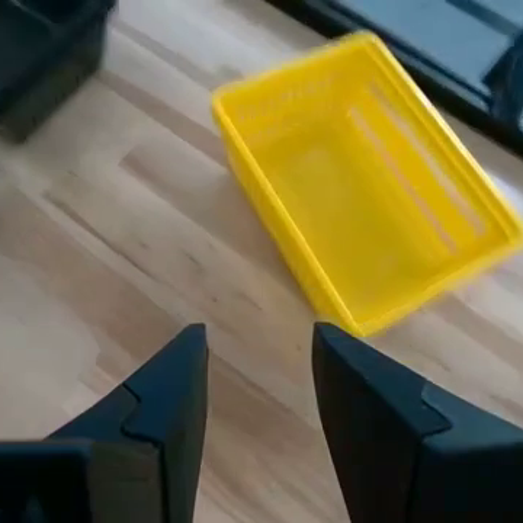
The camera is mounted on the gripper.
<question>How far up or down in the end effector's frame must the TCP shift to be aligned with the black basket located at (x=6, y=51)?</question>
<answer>up: 8.1 cm</answer>
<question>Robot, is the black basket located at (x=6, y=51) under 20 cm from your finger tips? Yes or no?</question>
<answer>no</answer>
